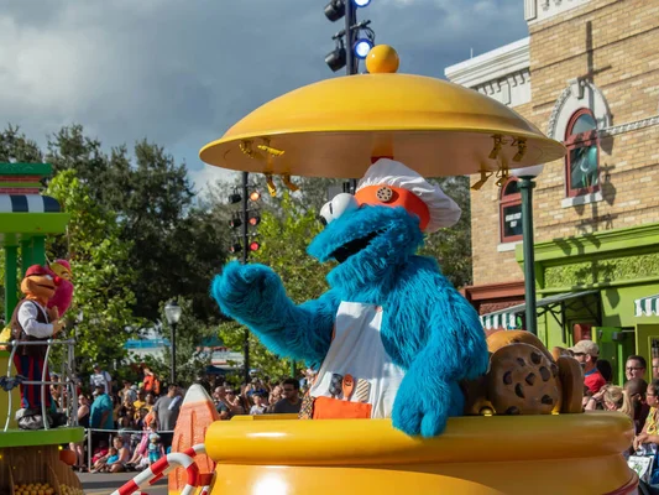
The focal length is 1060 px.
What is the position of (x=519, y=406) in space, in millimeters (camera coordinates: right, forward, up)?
(775, 4312, -647)

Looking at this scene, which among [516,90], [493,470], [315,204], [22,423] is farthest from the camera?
[315,204]

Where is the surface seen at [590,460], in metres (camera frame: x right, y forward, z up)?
(1.00, 4.05, -0.82)

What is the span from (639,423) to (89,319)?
2197 cm

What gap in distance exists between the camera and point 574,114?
16.5 m

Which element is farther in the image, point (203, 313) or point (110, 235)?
point (203, 313)

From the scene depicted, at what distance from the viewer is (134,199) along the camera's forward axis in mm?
41223

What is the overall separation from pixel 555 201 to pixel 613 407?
9.21 m

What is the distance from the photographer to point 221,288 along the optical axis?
4.21 metres

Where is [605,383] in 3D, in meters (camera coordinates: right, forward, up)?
(2.37, 9.12, -1.17)

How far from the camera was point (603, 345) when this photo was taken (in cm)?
1564

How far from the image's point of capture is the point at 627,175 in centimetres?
1541

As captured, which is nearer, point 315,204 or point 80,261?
point 80,261

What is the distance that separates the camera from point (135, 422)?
18.5 meters

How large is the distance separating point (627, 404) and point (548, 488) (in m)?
4.17

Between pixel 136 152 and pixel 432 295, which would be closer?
pixel 432 295

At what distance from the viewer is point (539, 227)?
1708 centimetres

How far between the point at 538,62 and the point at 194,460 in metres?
13.8

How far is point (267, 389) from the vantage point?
21485mm

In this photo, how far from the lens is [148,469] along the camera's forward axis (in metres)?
4.31

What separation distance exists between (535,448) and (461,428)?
0.30 metres

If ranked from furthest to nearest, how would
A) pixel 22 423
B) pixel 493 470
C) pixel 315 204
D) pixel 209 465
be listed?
pixel 315 204 → pixel 22 423 → pixel 209 465 → pixel 493 470

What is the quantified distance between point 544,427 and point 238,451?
3.70ft
